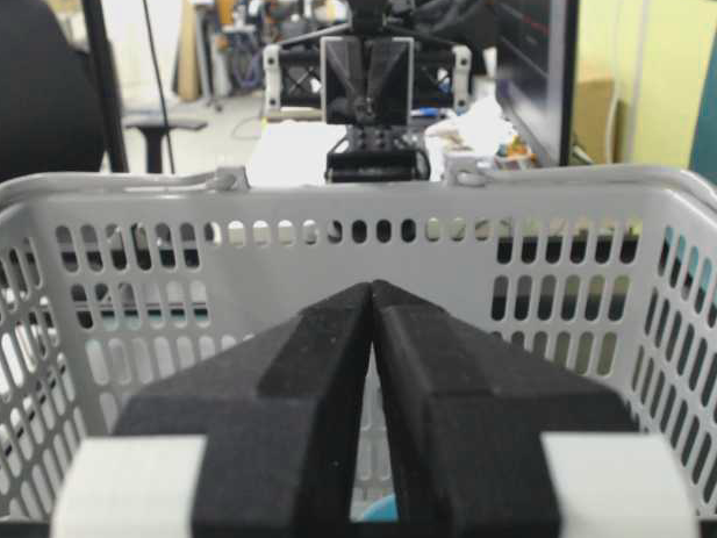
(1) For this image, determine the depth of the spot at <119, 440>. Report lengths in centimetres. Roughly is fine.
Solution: approximately 8 centimetres
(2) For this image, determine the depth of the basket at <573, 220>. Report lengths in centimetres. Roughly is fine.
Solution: approximately 39 centimetres
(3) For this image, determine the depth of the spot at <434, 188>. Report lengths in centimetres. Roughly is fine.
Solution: approximately 38 centimetres
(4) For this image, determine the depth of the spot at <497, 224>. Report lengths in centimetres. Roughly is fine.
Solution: approximately 39 centimetres
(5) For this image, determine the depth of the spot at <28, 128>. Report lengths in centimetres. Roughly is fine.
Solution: approximately 129 centimetres
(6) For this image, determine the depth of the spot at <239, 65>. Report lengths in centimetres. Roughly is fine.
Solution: approximately 440 centimetres
